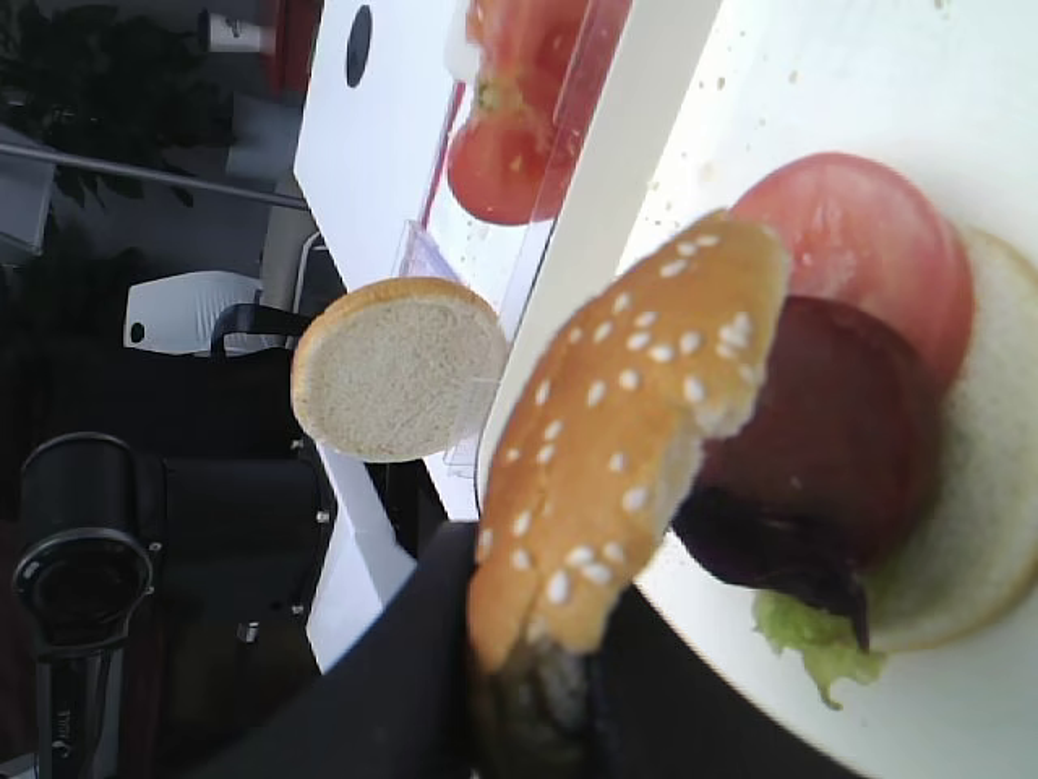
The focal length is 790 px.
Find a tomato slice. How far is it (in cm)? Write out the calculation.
Location: (858, 245)
Endpoints: (760, 181), (973, 314)
Apparent span = sqrt((973 - 760)^2 + (314 - 181)^2) = 251 px
Actual span: about 5.4 cm
Distance = focal length * actual span / apparent span = 790 * 5.4 / 251 = 17.0 cm
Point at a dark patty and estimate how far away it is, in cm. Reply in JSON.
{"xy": [834, 429], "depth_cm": 14.8}
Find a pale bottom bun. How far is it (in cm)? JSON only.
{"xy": [995, 502], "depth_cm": 14.0}
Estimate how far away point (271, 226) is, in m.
2.050
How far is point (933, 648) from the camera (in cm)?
16.0
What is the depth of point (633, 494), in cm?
7.6
